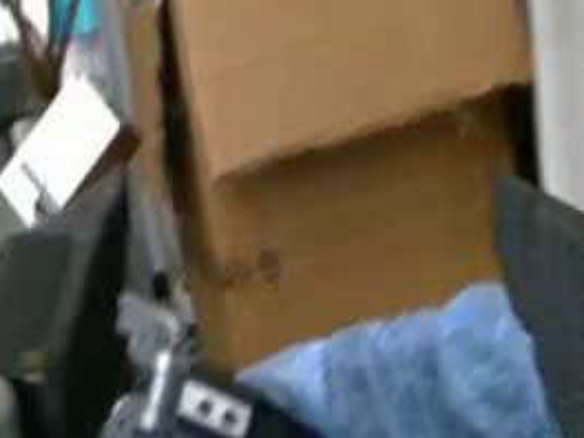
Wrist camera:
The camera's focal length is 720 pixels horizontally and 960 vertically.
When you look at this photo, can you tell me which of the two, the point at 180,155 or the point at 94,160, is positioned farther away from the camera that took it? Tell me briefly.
The point at 180,155 is farther.
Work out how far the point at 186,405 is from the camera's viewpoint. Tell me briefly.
Approximately 26.7 centimeters.
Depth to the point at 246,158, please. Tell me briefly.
About 67.0 centimeters.
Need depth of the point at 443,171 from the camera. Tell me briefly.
77.6 centimeters.
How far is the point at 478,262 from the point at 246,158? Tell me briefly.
Just about 28.5 centimeters.
